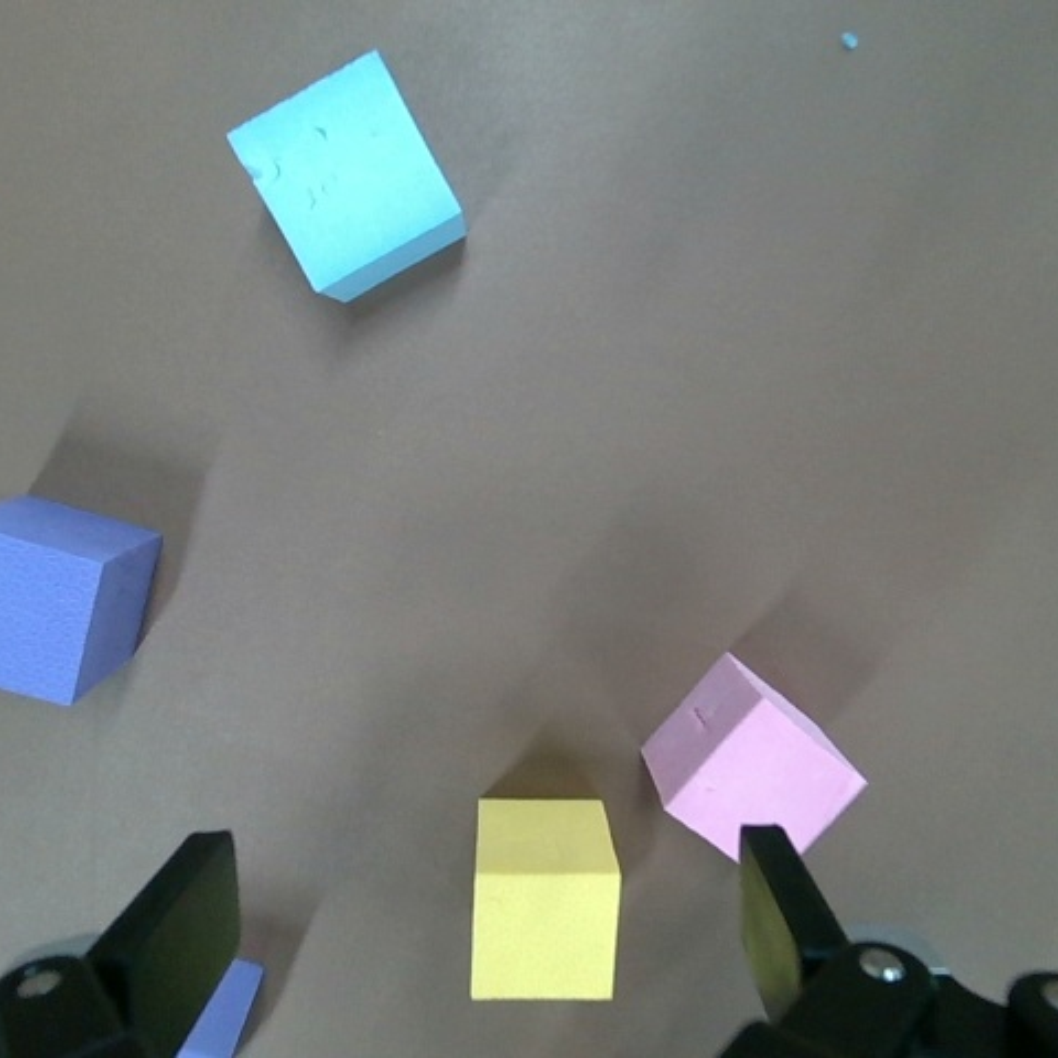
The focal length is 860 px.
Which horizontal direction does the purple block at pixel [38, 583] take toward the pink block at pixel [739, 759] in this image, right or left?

right

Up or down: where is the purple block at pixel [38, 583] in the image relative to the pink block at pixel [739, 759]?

up

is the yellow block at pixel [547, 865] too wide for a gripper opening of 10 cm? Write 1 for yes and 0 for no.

0

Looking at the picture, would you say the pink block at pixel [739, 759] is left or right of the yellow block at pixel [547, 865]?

right

